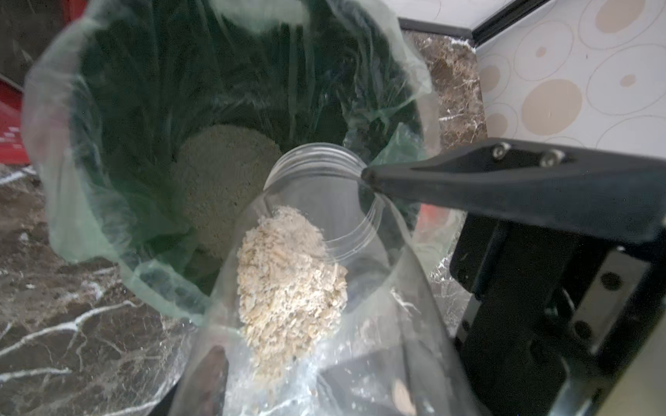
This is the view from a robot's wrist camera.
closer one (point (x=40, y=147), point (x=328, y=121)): Point (x=40, y=147).
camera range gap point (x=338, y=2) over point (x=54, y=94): 7.0 centimeters.
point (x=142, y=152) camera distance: 16.9 centimeters.
